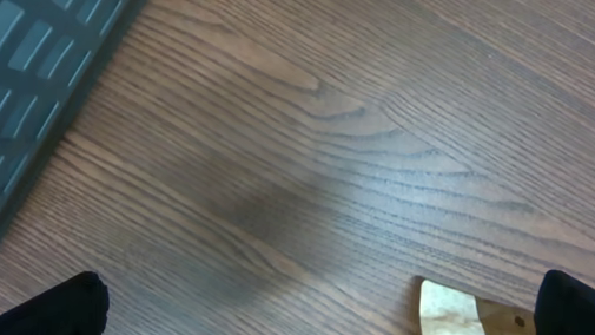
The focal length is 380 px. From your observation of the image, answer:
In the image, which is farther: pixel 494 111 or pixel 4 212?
pixel 494 111

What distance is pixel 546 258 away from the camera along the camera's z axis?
280mm

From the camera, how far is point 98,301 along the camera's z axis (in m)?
0.09

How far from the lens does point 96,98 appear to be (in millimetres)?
280

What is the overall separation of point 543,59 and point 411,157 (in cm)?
13.0

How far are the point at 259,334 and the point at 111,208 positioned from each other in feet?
0.46

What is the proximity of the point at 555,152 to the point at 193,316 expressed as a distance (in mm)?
295

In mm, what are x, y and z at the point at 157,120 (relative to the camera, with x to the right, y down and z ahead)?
(-101, -34, 280)

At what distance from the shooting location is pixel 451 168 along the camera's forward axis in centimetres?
28.1

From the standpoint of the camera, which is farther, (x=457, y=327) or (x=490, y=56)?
(x=490, y=56)

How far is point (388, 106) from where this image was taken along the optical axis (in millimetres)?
282

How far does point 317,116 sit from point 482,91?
12.7cm

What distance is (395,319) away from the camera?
278 millimetres

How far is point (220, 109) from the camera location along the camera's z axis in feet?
0.92

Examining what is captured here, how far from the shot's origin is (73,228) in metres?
0.28

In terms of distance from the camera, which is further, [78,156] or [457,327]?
[78,156]

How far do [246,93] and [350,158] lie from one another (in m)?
0.09

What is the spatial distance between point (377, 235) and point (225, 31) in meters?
0.19

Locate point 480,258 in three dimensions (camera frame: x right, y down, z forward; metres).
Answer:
(0.136, 0.068, 0.279)

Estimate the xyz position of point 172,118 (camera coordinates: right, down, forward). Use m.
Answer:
(-0.090, -0.036, 0.280)

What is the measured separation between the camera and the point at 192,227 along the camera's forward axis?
0.28 m
